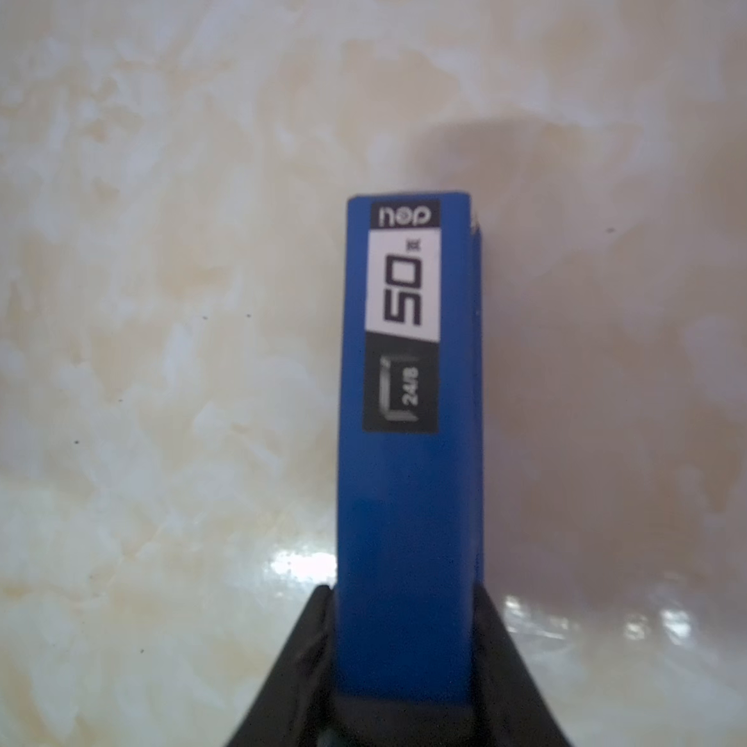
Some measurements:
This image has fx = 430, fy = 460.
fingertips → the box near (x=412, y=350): 5.7 cm.
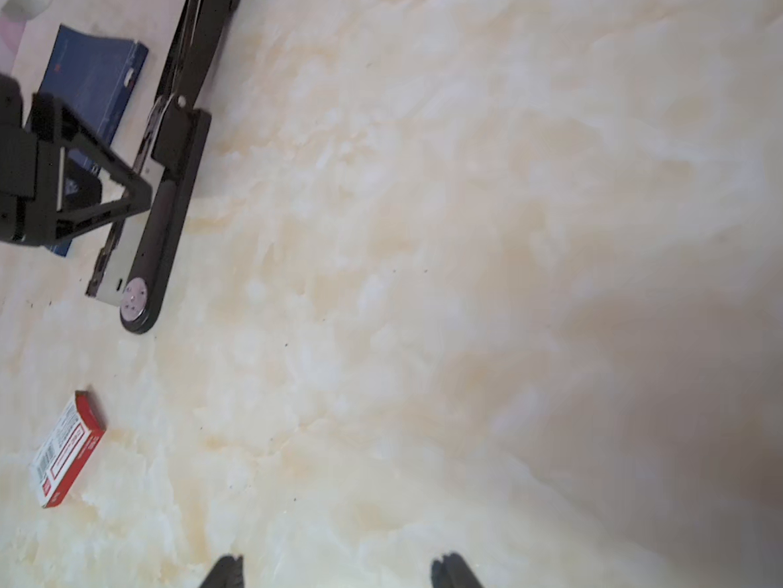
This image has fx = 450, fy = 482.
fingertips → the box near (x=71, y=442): 28.5 cm.
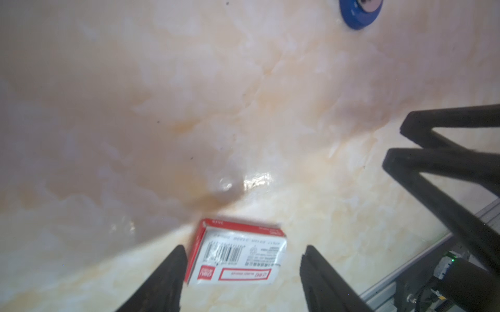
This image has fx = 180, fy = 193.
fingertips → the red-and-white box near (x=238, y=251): 3.2 cm.
